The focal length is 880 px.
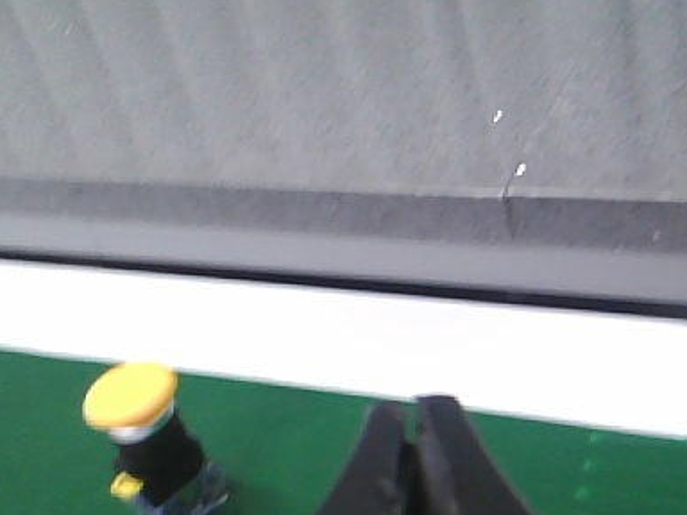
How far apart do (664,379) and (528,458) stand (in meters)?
0.159

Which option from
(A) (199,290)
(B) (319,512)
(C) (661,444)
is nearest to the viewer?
(B) (319,512)

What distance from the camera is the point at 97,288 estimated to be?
2.384 feet

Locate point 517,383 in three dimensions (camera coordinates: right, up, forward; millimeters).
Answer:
(105, -76, 526)

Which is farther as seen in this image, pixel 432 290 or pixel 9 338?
pixel 9 338

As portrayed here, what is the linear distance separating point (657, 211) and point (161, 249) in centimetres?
38.9

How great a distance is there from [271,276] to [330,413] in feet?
0.858

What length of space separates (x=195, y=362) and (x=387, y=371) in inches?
5.46

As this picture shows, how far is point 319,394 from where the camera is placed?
1.461ft

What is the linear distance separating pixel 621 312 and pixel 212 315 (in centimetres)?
29.3

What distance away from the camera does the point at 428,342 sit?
1.892 ft

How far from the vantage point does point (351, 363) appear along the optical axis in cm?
57.6

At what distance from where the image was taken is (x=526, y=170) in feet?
1.798

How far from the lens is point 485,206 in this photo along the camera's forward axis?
0.540 metres

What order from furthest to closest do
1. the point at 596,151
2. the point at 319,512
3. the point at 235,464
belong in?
the point at 596,151 → the point at 235,464 → the point at 319,512

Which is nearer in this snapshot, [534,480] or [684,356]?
[534,480]

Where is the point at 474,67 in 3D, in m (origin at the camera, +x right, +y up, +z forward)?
(0.108, 0.156, 0.711)

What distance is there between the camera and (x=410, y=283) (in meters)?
0.625

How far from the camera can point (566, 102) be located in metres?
0.620

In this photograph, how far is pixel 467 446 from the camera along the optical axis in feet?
0.323

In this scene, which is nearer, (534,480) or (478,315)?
(534,480)

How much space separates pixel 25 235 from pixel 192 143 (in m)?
0.190

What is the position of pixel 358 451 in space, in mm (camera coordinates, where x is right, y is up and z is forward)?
(2, -22, 99)
